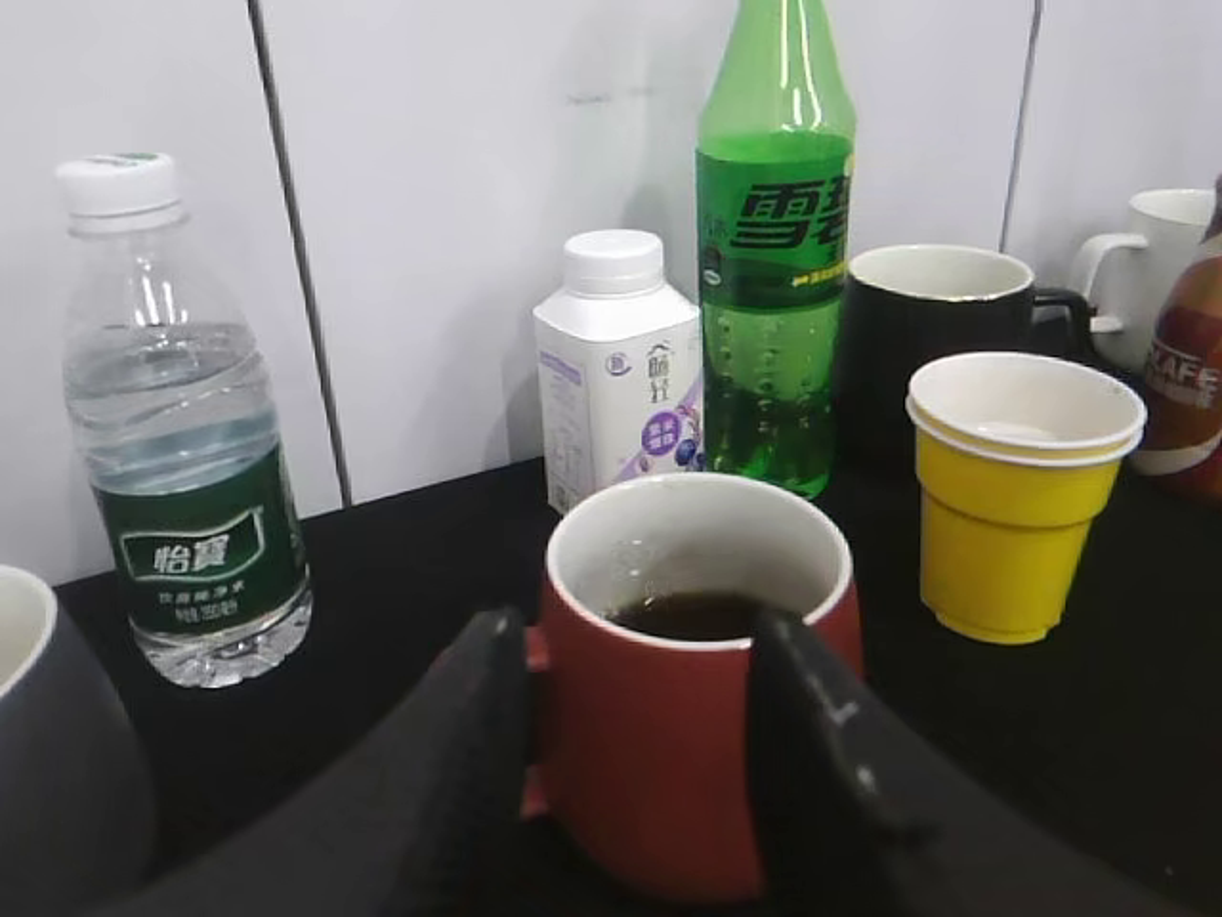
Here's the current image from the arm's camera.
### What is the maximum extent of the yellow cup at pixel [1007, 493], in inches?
4.0 inches

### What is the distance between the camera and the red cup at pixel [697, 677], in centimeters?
21.4 centimeters

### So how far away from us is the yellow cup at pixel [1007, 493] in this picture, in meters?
0.300 meters

